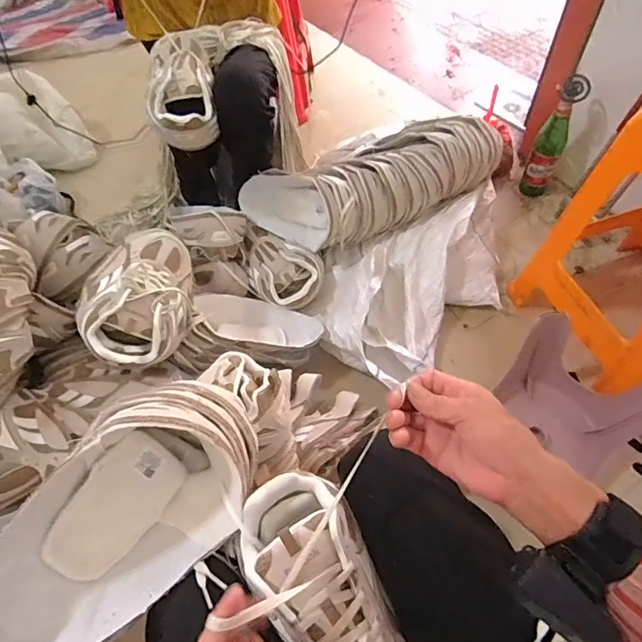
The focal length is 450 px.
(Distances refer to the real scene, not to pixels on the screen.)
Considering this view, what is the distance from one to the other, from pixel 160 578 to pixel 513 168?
137.6 centimetres

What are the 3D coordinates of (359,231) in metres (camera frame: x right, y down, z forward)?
(0.087, -0.202, 1.037)

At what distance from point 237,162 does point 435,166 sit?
0.456m

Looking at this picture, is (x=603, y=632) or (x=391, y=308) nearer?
(x=603, y=632)

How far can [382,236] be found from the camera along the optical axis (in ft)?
3.591

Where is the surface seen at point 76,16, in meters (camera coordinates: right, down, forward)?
(-1.127, -1.401, 2.113)

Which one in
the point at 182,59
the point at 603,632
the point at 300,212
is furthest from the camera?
the point at 300,212

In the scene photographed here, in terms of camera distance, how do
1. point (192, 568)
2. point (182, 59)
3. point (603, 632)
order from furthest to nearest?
1. point (182, 59)
2. point (192, 568)
3. point (603, 632)

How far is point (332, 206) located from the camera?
0.978 meters

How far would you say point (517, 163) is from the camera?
1346mm

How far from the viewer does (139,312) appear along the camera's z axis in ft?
2.455

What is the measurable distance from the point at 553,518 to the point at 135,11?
1329 millimetres

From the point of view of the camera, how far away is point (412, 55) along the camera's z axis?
188.6cm

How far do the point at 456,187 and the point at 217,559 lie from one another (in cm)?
92.7

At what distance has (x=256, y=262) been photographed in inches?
41.14

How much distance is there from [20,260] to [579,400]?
105.2cm

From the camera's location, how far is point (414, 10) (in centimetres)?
214.5

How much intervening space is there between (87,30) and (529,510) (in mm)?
2579

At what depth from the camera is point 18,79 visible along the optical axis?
4.647 feet

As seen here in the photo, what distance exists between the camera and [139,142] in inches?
57.80

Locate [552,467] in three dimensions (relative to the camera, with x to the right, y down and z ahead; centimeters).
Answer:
(16.0, 10.2, 31.4)

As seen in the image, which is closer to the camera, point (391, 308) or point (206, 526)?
point (206, 526)

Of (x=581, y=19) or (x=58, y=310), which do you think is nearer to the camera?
(x=58, y=310)
